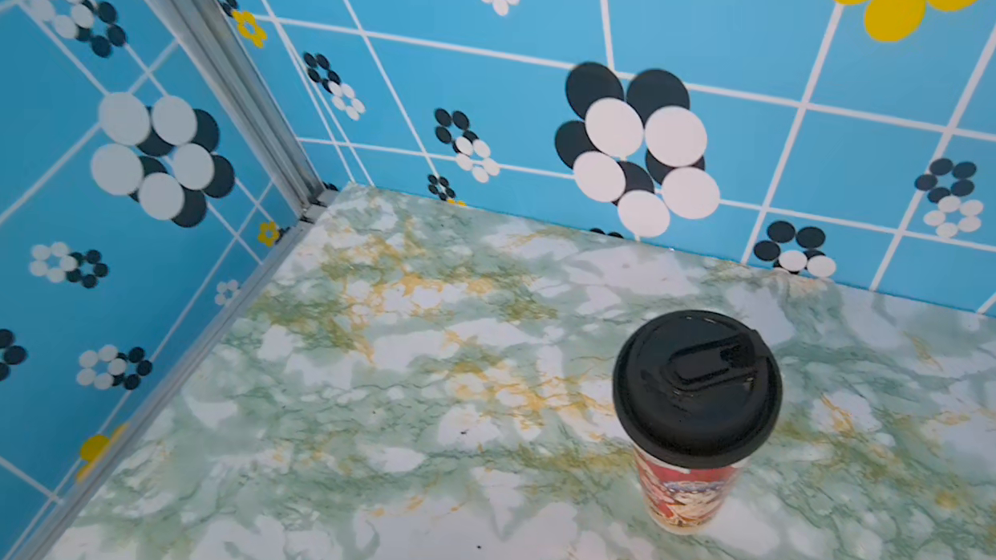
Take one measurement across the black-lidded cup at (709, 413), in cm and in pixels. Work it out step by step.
Actual size ≈ 8.2 cm
Edge pixels: (631, 439), (782, 389)
Size in the image = √((782 - 631)² + (439 - 389)²) = 159 px
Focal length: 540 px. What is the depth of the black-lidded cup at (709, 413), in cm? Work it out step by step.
Distance from the camera = focal length · actual size / size in the image = 540 · 8.2 / 159 = 27.8 cm
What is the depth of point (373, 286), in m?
0.598
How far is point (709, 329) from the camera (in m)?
0.292
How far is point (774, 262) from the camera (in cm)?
52.8
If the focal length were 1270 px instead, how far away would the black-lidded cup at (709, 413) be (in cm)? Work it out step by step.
Distance from the camera = focal length · actual size / size in the image = 1270 · 8.2 / 159 = 65.5 cm
